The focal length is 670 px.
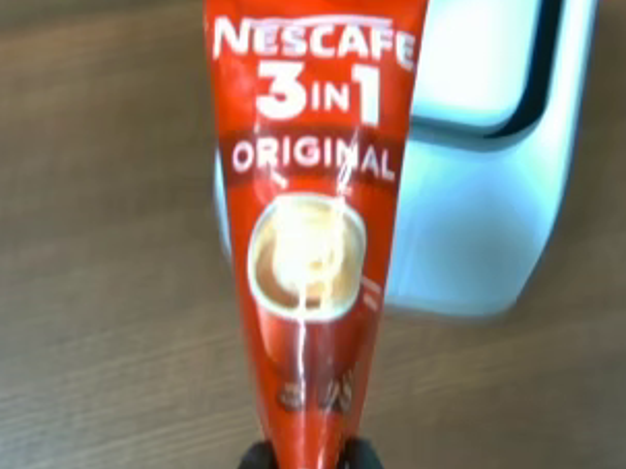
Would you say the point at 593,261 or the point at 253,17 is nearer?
the point at 253,17

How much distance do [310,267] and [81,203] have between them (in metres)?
0.173

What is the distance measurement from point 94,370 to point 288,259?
147 millimetres

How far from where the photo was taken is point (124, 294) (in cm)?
22.6

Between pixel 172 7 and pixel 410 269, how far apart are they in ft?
0.519

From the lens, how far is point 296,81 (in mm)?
95

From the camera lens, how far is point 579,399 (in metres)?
0.205

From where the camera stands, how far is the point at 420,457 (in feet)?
0.656

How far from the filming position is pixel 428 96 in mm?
174

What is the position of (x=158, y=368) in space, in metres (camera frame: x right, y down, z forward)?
(-0.050, 0.043, 0.215)

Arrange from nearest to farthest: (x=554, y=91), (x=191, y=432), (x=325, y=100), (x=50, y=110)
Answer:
(x=325, y=100) < (x=554, y=91) < (x=191, y=432) < (x=50, y=110)

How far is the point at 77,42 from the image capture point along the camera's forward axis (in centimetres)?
27.3

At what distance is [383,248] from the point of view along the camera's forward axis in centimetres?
9.6

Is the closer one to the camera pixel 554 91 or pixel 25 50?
pixel 554 91

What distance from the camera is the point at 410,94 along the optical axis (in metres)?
0.099

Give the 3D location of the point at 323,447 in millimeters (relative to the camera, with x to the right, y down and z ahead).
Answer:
(1, 28, 87)

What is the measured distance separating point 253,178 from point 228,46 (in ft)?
0.067

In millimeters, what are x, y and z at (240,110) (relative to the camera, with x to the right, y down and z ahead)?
(-10, -18, 96)

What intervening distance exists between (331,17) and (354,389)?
5.3 centimetres

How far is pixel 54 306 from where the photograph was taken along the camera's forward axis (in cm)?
22.6

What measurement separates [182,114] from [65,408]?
11.4 centimetres

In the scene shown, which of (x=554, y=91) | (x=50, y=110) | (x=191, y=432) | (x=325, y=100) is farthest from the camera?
(x=50, y=110)

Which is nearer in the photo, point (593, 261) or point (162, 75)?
point (593, 261)
